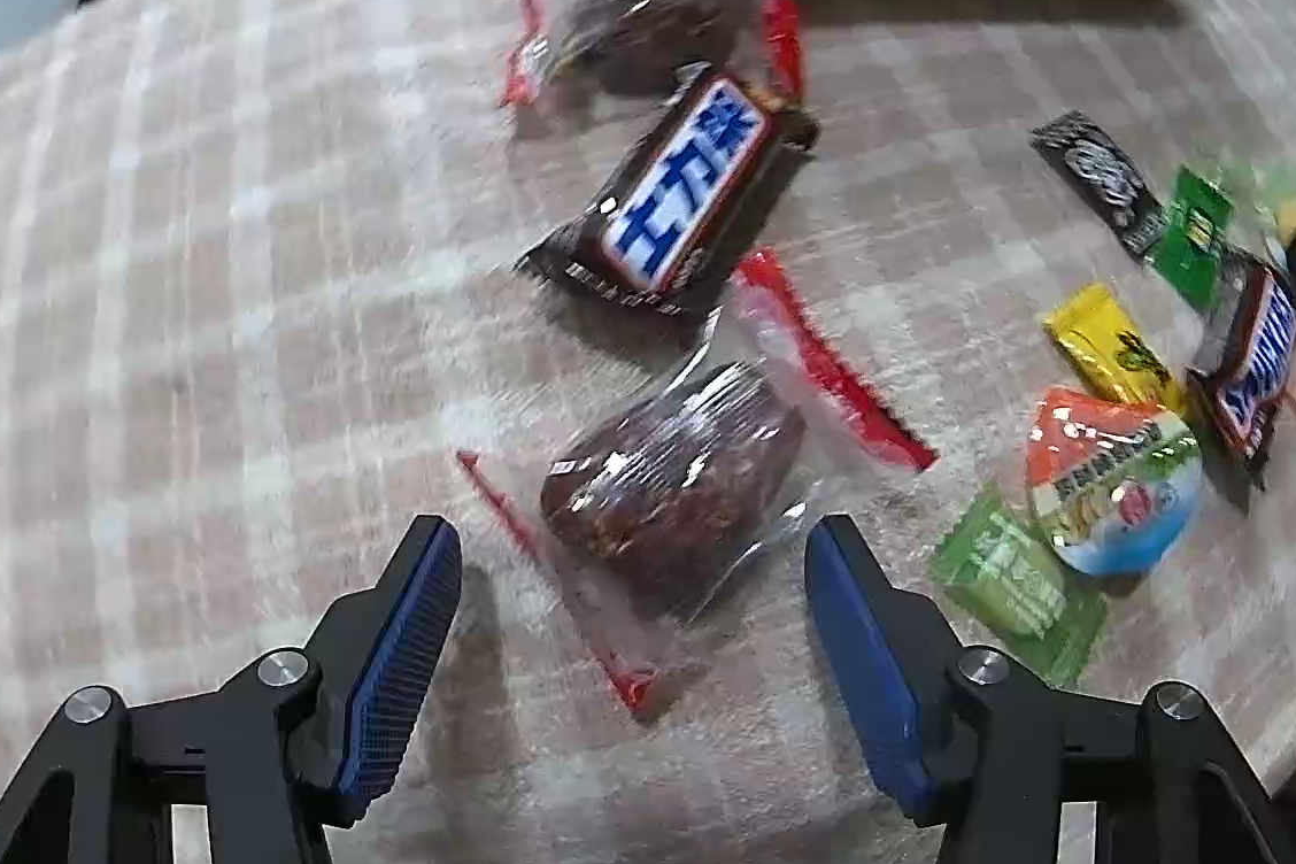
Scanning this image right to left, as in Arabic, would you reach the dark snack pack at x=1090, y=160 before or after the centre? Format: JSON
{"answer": "before"}
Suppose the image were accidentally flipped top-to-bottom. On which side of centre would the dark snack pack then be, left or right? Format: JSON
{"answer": "right"}
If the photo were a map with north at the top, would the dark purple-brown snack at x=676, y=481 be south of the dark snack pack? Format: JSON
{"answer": "yes"}
